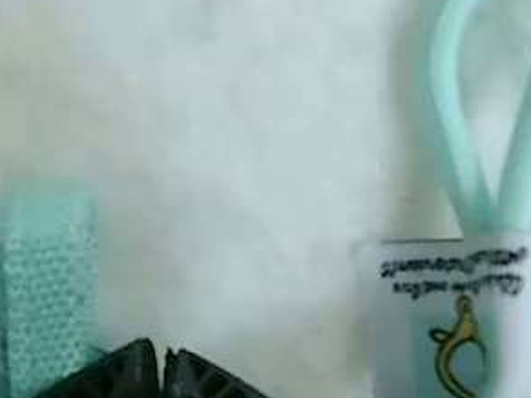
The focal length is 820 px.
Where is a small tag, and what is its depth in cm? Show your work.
Position in the image: (449, 303)
Endpoints: (369, 336), (530, 336)
Span in pixels = 530 - 369 = 161 px
Physical span ≈ 2.7 cm
Distance from the camera = focal length × physical span / span in pixels = 820 × 2.7 / 161 = 13.8 cm
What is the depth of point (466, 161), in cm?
14.0
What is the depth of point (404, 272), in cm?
14.4
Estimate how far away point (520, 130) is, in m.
0.14
